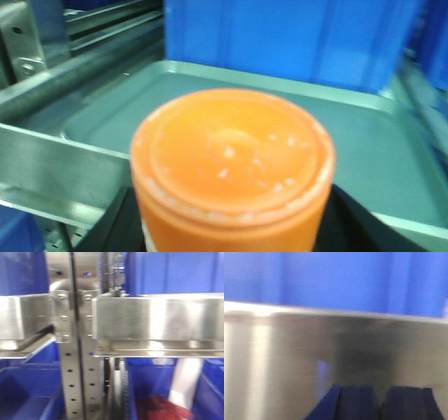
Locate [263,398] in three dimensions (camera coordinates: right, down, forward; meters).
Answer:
(-0.036, 0.032, 0.210)

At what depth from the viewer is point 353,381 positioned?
0.666 ft

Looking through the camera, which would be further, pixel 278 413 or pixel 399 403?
pixel 278 413

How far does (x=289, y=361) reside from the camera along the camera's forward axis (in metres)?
0.203

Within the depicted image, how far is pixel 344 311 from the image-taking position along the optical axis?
7.63 inches

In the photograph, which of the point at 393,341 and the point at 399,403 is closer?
the point at 399,403

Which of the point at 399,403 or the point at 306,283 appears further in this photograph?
the point at 306,283

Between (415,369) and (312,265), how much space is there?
0.075 metres

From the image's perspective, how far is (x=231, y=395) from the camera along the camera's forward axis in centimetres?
20.9

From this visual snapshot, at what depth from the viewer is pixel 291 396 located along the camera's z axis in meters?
0.210

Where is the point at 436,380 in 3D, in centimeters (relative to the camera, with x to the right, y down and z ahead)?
(5.0, 2.2, 20.0)

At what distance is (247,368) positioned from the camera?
0.204 m

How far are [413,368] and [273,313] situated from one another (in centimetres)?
7.2

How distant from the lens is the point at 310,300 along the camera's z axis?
0.220 m

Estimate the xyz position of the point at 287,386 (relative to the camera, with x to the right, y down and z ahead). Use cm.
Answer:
(-2.4, 2.5, 20.8)

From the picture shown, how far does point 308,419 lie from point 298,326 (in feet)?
0.333

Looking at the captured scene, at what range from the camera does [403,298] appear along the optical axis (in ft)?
0.717

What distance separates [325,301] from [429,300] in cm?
5.6

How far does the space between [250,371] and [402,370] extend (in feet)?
0.245

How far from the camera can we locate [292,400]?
211 mm

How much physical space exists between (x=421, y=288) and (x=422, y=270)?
10 mm
